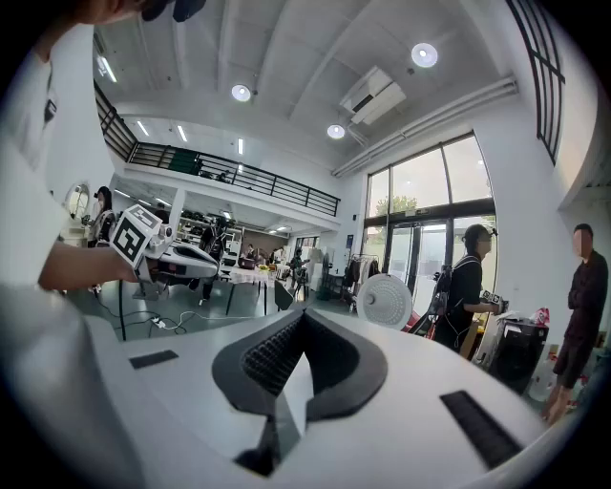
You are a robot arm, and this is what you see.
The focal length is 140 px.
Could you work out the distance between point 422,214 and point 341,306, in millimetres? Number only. 3076
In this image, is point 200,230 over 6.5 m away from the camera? no
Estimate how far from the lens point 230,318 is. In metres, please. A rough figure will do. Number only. 1.98
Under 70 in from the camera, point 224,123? no
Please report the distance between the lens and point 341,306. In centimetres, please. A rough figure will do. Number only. 364
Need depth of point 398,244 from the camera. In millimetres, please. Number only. 3294
